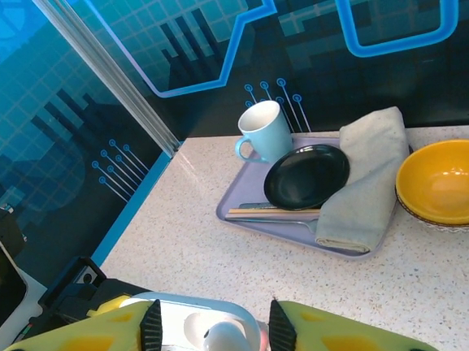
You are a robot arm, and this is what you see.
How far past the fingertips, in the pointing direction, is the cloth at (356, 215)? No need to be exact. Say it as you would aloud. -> Twelve inches.
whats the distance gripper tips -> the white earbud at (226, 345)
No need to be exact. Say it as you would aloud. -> One inch.
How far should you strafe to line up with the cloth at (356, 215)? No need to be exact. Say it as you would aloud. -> Eight inches right.
